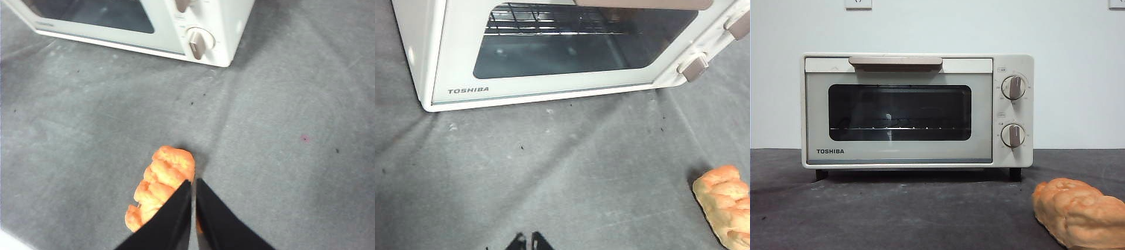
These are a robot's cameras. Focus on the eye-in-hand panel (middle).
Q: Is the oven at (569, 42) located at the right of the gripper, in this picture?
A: yes
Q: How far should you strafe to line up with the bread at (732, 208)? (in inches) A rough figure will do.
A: 9 right
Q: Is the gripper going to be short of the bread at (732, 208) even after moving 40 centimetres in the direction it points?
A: no
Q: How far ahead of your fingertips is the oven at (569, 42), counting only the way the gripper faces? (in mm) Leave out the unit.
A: 367
